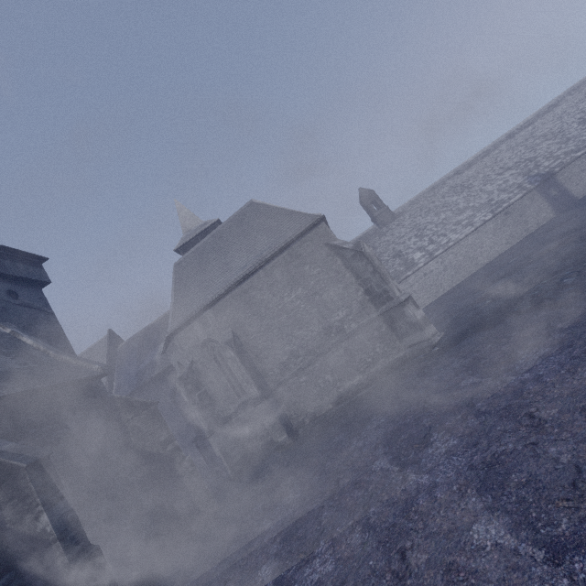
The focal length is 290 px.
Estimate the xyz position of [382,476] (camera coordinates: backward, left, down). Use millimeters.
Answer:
(-6578, -2004, 4122)

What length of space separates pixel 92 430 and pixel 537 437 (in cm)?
1256

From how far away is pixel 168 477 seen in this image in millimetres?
11156

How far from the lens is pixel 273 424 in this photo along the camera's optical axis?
12961mm

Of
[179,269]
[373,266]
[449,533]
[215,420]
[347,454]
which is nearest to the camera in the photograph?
[449,533]

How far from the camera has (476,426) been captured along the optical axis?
609 cm

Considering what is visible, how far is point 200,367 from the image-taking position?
15297 millimetres

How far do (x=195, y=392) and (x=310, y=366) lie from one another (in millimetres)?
5901

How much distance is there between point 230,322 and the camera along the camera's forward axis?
49.0 feet

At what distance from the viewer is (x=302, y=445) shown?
39.2 ft

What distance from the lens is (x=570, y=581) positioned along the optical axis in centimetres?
295

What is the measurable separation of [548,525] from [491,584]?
1.00 meters

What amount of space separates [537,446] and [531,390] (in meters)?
1.72

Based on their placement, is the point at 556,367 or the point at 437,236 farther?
the point at 437,236

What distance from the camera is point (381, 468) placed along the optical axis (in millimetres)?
6895

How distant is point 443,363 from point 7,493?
1260 cm

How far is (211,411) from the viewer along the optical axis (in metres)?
14.5

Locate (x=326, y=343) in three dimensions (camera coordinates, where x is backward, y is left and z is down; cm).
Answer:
(-1380, -157, 239)

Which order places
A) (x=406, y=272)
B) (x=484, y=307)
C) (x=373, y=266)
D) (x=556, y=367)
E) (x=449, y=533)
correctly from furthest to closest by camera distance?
1. (x=406, y=272)
2. (x=484, y=307)
3. (x=373, y=266)
4. (x=556, y=367)
5. (x=449, y=533)

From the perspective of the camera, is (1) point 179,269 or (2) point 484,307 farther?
(1) point 179,269

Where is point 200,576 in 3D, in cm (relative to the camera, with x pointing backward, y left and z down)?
(-765, 240, 740)

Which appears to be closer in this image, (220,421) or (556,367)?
(556,367)

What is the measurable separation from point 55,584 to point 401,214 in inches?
1283
